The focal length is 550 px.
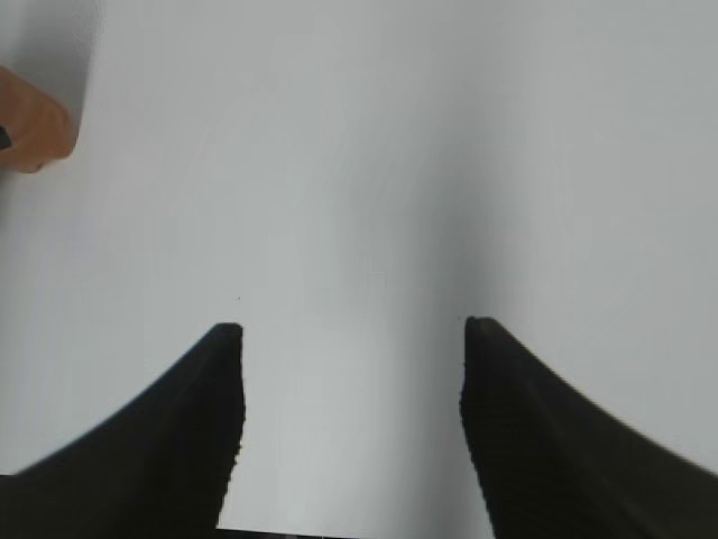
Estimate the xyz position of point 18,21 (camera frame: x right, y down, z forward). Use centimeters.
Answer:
(-27.1, -17.9, 43.7)

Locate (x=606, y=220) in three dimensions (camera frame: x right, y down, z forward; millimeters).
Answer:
(185, -21, 418)

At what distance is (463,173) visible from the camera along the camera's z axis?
0.42 meters

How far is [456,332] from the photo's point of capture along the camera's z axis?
1.350ft

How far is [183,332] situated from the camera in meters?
0.41

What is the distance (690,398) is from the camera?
16.00 inches

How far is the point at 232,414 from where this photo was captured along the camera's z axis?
0.11 m

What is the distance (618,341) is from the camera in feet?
1.34

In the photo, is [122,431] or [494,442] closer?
[122,431]

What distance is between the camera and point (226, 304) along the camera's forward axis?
0.41 m

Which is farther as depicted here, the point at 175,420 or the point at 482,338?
the point at 482,338

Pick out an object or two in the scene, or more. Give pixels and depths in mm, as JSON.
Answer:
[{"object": "bottle", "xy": [34, 134], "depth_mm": 382}]

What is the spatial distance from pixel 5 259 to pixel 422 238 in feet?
1.04

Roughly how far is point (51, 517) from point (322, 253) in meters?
0.36

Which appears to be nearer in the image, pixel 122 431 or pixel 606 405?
pixel 122 431

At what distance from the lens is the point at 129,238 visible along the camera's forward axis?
0.42 meters

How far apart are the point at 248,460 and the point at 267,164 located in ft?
0.73

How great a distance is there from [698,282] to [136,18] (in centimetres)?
47.6
